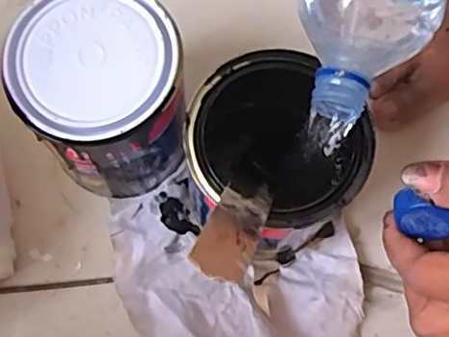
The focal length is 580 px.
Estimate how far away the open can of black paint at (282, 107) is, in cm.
39.3
